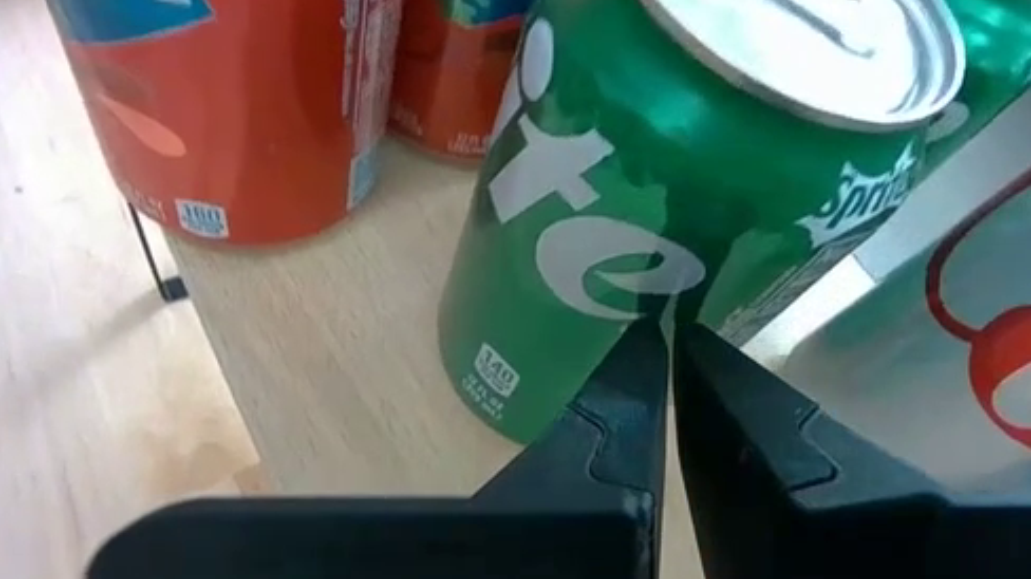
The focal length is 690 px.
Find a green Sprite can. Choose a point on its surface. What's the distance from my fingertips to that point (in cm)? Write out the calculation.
Where the fingertips would meet: pixel (683, 356), depth ≈ 10.9 cm
Green Sprite can: pixel (736, 77), depth ≈ 8.5 cm
Forward = object depth - fingertip depth = 8.5 - 10.9 = -2.4 cm
Right of the fingertips ≈ 0.4 cm
Down from the fingertips ≈ -3.9 cm
Straight-line distance = √(forward² + right² + down²) = √((-2.4)² + 0.4² + (-3.9)²) = 4.6 cm
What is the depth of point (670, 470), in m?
0.176
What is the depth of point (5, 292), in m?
0.279
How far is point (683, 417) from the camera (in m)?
0.095
